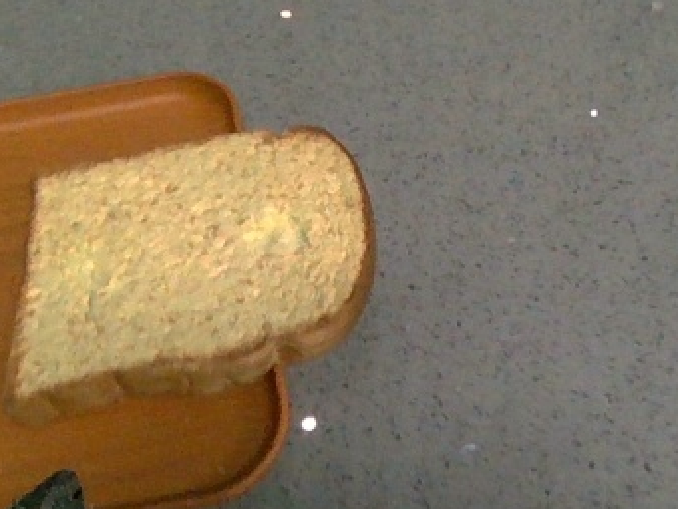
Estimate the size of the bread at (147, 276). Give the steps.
Real span ≈ 13.9 cm
Opposite edges: (21, 300), (373, 234)
Span in pixels = √((373 − 21)² + (300 − 234)²) = 358 px
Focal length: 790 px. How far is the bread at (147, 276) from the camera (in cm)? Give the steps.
Depth = focal length × real span / span in pixels = 790 × 13.9 / 358 = 30.7 cm
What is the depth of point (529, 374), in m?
0.30
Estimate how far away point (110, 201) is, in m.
0.33
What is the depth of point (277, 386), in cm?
29.8
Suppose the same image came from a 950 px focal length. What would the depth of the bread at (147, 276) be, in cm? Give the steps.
Depth = focal length × real span / span in pixels = 950 × 13.9 / 358 = 36.9 cm
